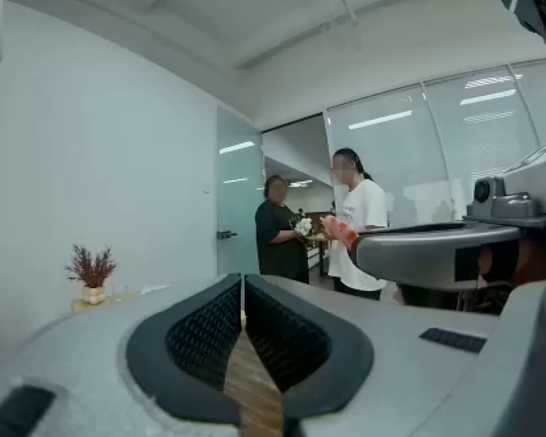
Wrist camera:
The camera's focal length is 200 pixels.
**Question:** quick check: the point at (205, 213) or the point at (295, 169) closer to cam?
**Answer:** point at (205, 213)

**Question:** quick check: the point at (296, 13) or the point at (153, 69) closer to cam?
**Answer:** point at (153, 69)

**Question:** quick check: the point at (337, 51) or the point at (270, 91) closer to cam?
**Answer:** point at (337, 51)

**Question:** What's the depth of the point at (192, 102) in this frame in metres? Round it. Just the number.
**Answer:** 1.6

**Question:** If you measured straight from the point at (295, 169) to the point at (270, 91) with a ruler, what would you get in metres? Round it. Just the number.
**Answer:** 1.2

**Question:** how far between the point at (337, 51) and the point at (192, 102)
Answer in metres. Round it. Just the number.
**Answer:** 1.9

